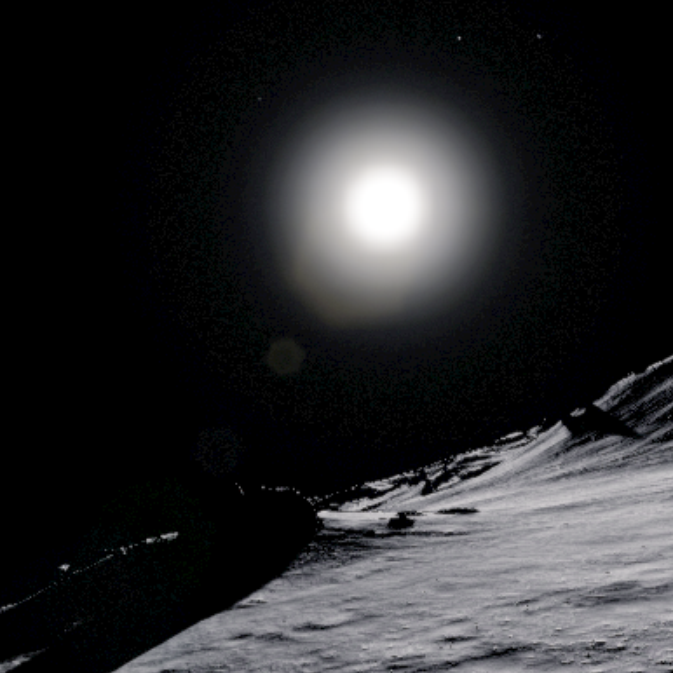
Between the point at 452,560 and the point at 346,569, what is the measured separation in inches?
150

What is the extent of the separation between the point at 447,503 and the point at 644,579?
4812 cm

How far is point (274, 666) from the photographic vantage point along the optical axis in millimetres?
8797

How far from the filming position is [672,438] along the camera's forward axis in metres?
46.4

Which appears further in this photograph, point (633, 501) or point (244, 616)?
point (633, 501)

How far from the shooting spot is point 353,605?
12.2 m

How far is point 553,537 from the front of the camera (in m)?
16.2

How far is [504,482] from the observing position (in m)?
57.6

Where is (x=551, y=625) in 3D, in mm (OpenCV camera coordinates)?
(3063, 4287, 8209)

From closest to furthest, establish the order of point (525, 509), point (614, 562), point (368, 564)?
point (614, 562) → point (368, 564) → point (525, 509)

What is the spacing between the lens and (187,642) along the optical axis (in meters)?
12.0

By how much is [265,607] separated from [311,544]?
8.57m

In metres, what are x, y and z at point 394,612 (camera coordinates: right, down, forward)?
(1.11, 5.65, 10.89)

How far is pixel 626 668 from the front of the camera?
6154 mm

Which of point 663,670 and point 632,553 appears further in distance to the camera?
point 632,553

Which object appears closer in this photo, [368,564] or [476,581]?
[476,581]

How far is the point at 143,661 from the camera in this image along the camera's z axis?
11.3 metres

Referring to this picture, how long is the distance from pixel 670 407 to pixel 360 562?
46.7m

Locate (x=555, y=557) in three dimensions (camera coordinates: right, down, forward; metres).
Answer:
(4.96, 5.28, 13.30)

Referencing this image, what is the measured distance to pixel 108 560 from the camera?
2533cm

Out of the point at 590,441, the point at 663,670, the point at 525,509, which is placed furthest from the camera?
the point at 590,441

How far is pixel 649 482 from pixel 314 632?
26.2 metres

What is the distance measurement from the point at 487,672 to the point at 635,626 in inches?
85.7
